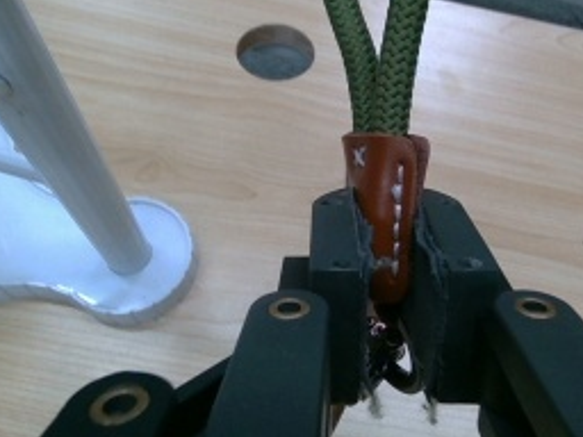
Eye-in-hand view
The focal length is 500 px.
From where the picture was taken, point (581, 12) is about 127.6 centimetres away.
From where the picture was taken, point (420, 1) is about 8.6 centimetres away.
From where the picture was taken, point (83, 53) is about 30.9 centimetres away.
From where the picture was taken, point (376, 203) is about 8.9 centimetres away.
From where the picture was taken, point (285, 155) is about 27.8 centimetres away.
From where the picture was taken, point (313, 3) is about 33.6 centimetres away.
